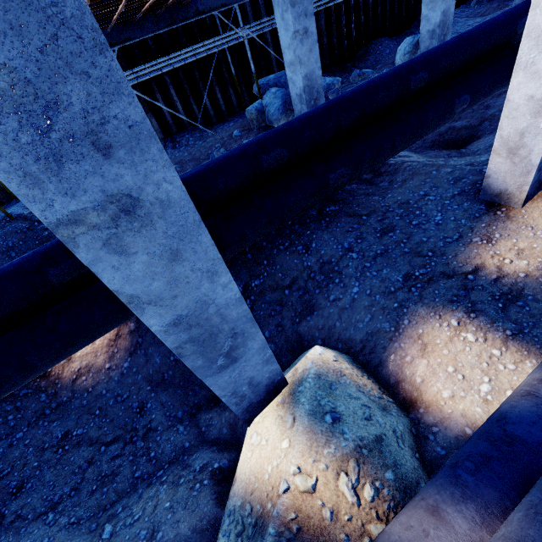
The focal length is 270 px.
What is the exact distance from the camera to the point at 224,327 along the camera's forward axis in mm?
2027

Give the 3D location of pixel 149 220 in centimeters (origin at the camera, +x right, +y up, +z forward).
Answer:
(-62, 26, 138)

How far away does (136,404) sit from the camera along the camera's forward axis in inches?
184

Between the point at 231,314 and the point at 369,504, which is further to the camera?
the point at 369,504

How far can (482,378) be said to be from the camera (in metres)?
3.04

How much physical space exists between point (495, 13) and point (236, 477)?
18294 millimetres

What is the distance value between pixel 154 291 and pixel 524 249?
185 inches

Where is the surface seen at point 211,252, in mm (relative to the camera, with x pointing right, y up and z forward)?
(-366, 112, 1661)

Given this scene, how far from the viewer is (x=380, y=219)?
489cm

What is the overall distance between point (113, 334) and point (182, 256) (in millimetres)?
4648

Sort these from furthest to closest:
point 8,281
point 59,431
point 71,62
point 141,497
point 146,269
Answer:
point 59,431 > point 141,497 > point 8,281 > point 146,269 > point 71,62

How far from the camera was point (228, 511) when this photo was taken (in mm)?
2451

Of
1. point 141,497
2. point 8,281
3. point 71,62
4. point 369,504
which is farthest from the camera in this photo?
point 141,497

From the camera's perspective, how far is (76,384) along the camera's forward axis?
501cm

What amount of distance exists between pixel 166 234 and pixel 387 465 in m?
2.63

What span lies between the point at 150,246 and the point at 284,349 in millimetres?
3506

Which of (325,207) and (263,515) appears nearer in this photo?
(263,515)

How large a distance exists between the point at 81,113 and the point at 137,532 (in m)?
4.23

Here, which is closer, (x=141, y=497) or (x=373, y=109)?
(x=141, y=497)

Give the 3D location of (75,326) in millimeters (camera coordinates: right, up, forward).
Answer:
(-2524, -717, 3504)

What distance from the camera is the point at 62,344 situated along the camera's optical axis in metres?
3.49

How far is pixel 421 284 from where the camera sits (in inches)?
155

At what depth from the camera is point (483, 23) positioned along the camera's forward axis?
5539 millimetres
